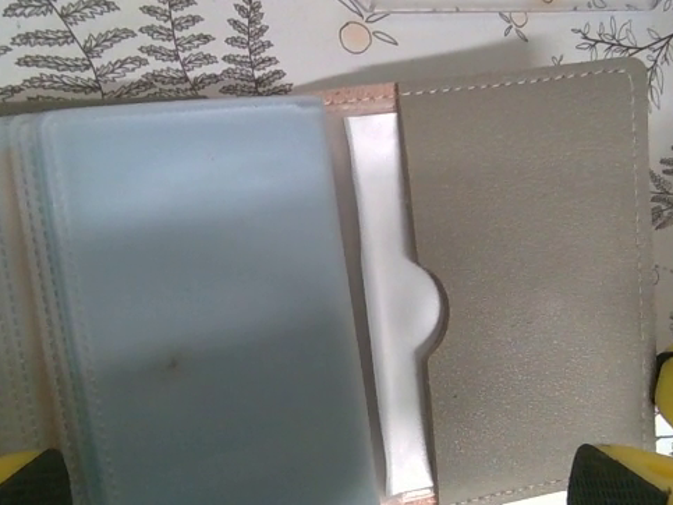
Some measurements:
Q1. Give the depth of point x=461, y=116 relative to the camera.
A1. 4.9 in.

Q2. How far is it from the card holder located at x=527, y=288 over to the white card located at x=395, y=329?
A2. 1.3 in.

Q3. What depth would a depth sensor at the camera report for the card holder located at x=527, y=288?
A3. 5.1 in.

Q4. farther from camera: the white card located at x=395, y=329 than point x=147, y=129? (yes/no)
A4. Yes.

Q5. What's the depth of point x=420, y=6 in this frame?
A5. 5.6 in.

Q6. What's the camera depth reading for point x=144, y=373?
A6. 3.8 in.

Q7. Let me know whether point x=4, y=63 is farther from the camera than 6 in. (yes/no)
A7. No.

